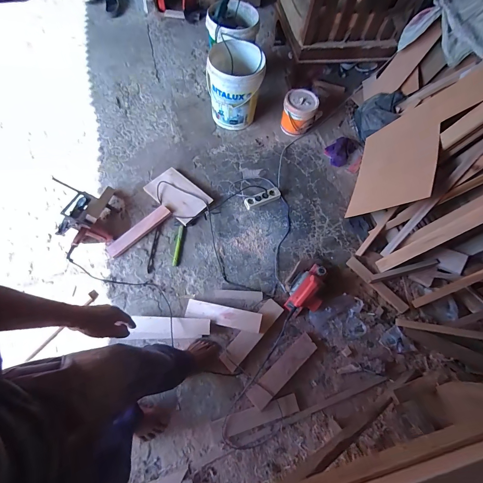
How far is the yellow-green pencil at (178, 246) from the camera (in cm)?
137.4
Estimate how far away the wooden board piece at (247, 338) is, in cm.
120.9
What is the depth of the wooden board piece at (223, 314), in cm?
122.5
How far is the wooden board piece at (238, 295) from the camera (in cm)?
128.1
